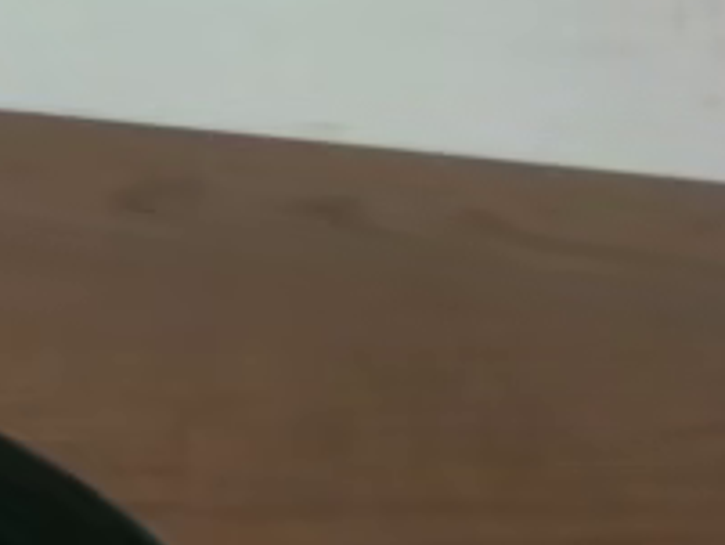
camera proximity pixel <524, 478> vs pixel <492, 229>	pixel <524, 478>
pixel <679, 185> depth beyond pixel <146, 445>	28.8 cm
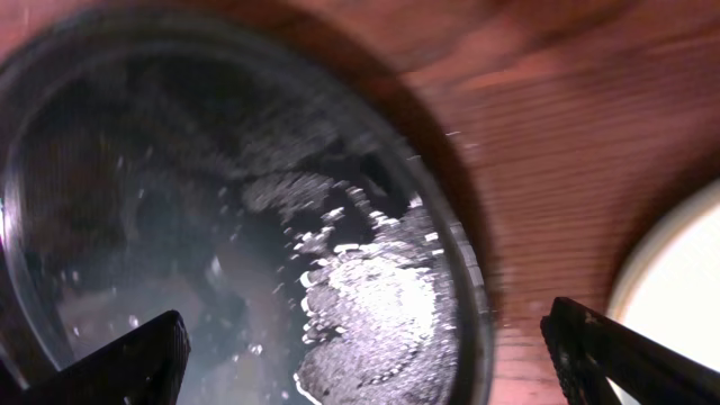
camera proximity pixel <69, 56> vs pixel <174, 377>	pixel <174, 377>
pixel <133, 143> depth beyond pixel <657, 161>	5.6 cm
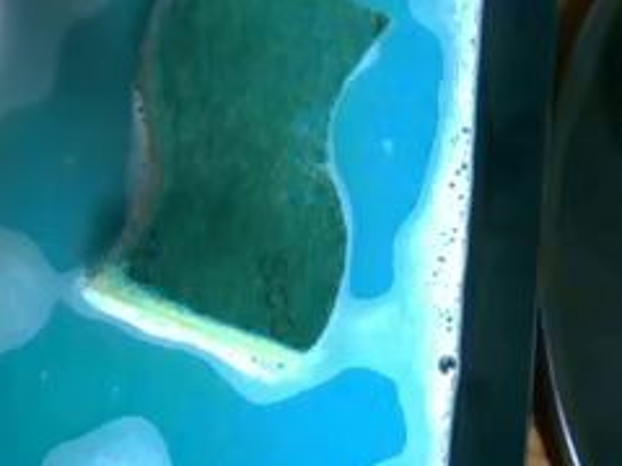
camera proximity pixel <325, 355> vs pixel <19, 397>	pixel <19, 397>
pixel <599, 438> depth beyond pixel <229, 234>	6.8 cm
